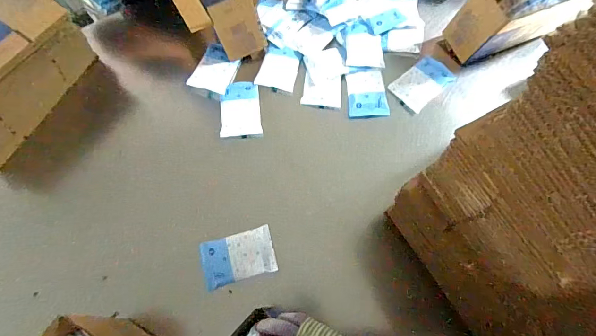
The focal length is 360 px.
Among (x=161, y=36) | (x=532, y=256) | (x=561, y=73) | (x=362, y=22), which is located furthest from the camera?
(x=161, y=36)

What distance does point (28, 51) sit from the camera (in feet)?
2.310

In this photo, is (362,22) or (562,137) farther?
(362,22)

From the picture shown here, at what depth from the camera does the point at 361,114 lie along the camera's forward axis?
0.812m

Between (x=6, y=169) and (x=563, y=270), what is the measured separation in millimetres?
1077

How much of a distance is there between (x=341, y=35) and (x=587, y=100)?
0.679 m

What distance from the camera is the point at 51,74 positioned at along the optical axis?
0.797m

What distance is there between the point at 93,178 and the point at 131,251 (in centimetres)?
25.4

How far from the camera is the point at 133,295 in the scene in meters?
1.086

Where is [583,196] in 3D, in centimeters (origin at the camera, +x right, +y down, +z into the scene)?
(24.8, 2.5, 31.2)

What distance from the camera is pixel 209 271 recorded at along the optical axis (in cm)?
68.9

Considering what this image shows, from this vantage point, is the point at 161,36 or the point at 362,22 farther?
the point at 161,36

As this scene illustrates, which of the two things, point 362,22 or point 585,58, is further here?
point 362,22

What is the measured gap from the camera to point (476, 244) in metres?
0.499

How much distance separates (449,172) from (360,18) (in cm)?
55.6

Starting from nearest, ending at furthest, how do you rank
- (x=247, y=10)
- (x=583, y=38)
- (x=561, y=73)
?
(x=583, y=38), (x=561, y=73), (x=247, y=10)

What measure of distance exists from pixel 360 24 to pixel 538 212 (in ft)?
2.136

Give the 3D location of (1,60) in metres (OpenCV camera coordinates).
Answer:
(-0.558, -0.202, 0.676)

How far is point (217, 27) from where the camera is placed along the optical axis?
0.732 m

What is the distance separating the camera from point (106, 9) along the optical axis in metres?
1.162

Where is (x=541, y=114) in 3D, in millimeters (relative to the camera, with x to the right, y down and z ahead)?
(214, -47, 316)

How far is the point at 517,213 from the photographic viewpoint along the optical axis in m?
0.398

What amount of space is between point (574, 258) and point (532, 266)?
0.206ft
